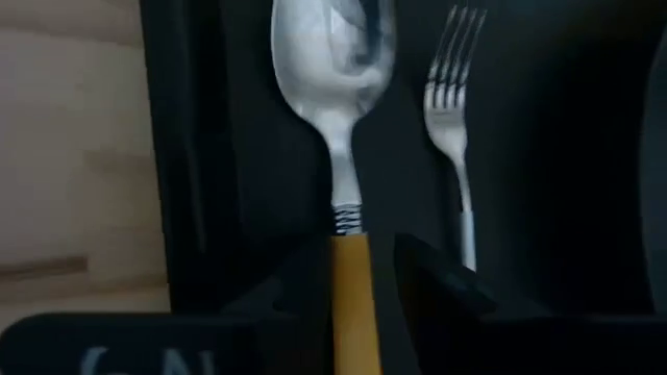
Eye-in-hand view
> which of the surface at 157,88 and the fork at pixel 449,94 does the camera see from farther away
I'd go with the fork at pixel 449,94.
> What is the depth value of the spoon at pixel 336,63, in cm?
11.3 cm from the camera.
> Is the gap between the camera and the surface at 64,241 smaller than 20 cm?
Yes
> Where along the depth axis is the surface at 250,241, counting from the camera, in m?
Approximately 0.105 m.
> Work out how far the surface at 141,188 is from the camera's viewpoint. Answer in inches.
I'd say 3.7 in.
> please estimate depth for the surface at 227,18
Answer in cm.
I'd say 10.4 cm.
